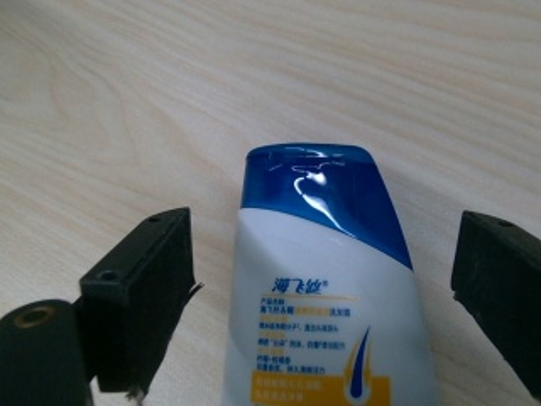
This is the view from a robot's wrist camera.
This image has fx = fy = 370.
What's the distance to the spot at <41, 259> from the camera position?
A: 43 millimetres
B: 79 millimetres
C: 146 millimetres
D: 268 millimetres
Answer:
C
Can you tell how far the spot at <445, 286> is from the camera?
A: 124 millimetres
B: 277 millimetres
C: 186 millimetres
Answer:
A
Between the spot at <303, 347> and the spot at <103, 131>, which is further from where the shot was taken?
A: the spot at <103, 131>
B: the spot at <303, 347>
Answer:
A
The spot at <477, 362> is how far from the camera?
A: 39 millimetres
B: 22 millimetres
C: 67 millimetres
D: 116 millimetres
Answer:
D
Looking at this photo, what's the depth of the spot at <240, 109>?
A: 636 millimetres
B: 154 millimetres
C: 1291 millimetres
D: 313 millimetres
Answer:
B
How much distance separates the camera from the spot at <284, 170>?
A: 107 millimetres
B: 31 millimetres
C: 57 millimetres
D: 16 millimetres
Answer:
A
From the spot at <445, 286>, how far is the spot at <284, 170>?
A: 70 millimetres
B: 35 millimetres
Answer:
A
